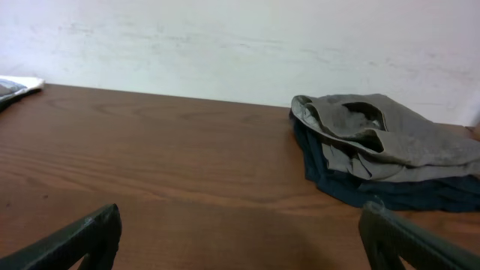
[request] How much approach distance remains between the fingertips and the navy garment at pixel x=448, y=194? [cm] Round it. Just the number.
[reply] 21
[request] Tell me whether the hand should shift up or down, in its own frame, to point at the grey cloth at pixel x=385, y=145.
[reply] down
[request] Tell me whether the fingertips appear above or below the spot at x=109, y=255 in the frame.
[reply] above
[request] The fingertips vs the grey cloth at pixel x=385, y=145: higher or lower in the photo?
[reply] lower
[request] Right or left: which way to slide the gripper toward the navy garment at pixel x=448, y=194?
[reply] right
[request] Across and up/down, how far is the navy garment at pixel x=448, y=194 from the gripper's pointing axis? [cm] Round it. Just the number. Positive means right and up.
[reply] (30, -15)
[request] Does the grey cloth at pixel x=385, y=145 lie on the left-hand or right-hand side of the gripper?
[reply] right
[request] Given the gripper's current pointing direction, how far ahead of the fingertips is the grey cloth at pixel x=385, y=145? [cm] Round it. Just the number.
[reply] 20
